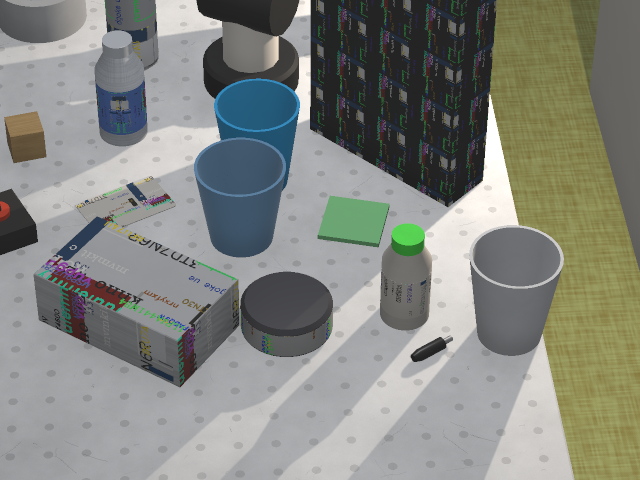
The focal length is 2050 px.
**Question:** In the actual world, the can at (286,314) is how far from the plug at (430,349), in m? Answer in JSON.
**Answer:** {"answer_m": 0.13}

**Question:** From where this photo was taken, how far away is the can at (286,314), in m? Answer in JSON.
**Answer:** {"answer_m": 1.85}

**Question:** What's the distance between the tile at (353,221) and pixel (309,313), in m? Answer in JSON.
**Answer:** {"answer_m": 0.17}

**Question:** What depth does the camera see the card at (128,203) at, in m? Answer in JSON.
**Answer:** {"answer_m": 2.02}

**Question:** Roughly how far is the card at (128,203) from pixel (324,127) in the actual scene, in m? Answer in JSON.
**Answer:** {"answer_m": 0.22}

